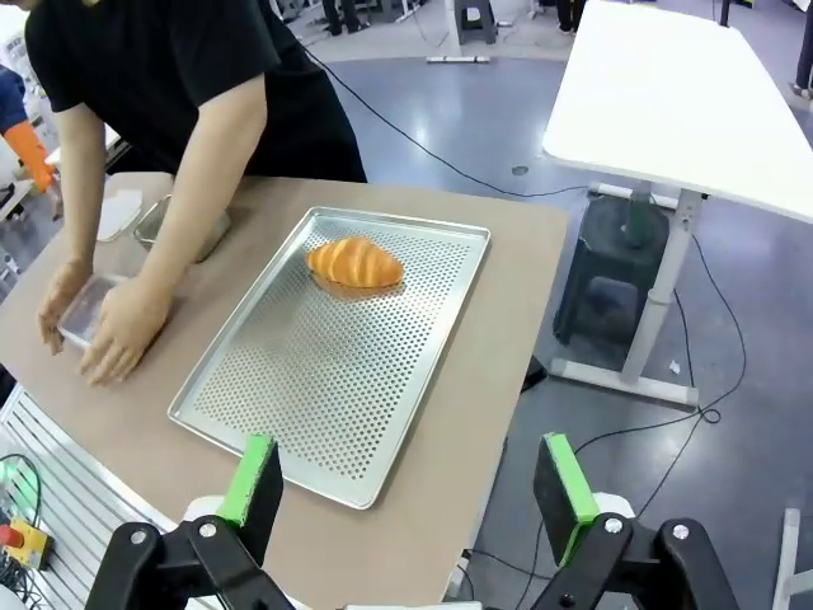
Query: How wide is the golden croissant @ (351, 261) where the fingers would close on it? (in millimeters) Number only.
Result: 66
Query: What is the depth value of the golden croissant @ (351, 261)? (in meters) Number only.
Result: 0.592
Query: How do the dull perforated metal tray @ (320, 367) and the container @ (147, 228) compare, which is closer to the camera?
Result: dull perforated metal tray
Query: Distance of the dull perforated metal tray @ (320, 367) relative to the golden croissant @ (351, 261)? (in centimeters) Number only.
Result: 14.5
